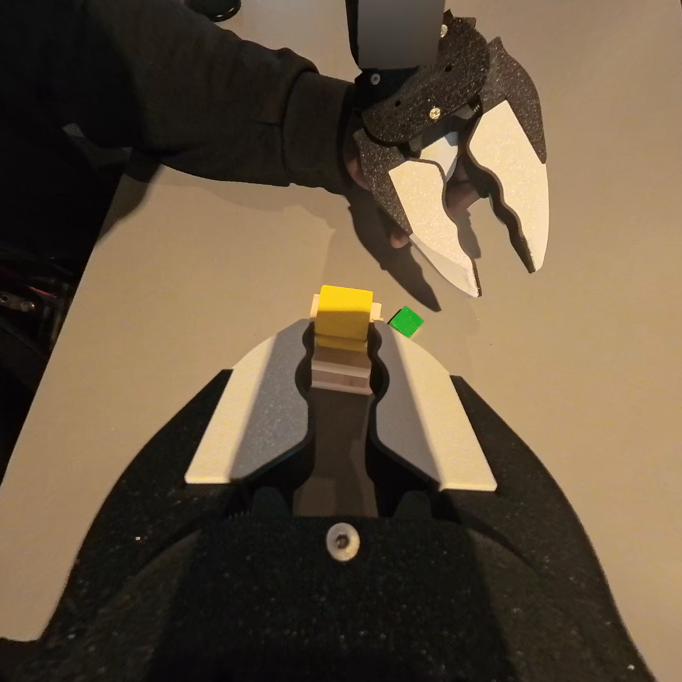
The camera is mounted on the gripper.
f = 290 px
Prompt: Give the depth of the small green cube at [406, 321] relative to the camera. (Unit: centimeters) Return JSON.
Response: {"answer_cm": 23.1}

Prompt: As seen in the photo, which lies farther from the camera: the surface at [651, 603] or the surface at [570, 246]? Return JSON.
Response: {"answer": "surface at [570, 246]"}

Prompt: So how far away from us is the dark sleeve at [221, 111] in this picture? (Unit: centimeters) Return JSON.
Response: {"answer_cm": 25.1}

Prompt: Which is further off, the surface at [591, 142] or the surface at [10, 54]? Return JSON.
Response: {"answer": "surface at [591, 142]"}

Prompt: Looking at this photo, what's the depth of the surface at [55, 192]? (Unit: centimeters) Return JSON.
Response: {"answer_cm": 25.6}

Prompt: Where along the depth axis is the surface at [57, 96], counting from the camera? (Unit: centimeters) Return JSON.
Response: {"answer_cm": 24.9}

Prompt: How far do you reckon the small green cube at [406, 321] is from the dark sleeve at [221, 111]? (Unit: centimeters) Return JSON.
Response: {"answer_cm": 24.4}

